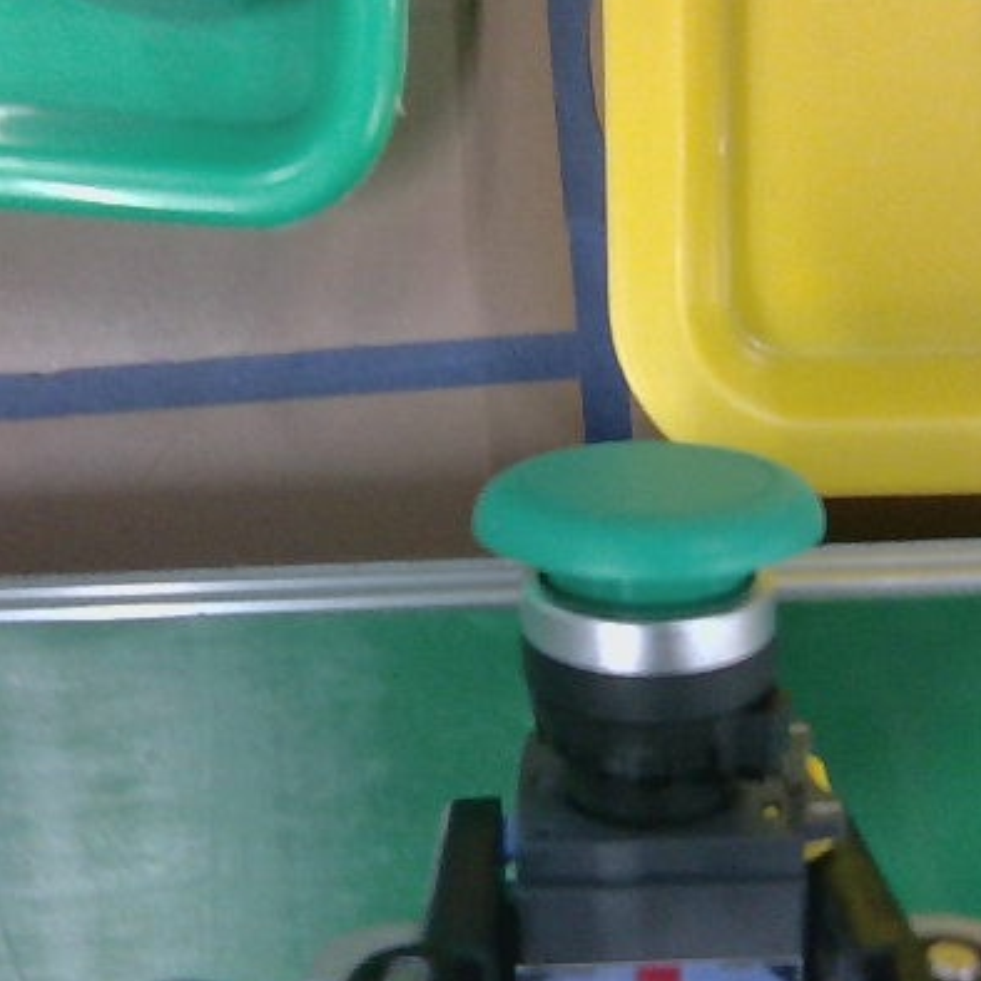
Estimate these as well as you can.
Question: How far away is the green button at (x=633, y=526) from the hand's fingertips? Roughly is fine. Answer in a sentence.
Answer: The Euclidean distance from the gripper fingertips to the green button at (x=633, y=526) is 0.06 meters.

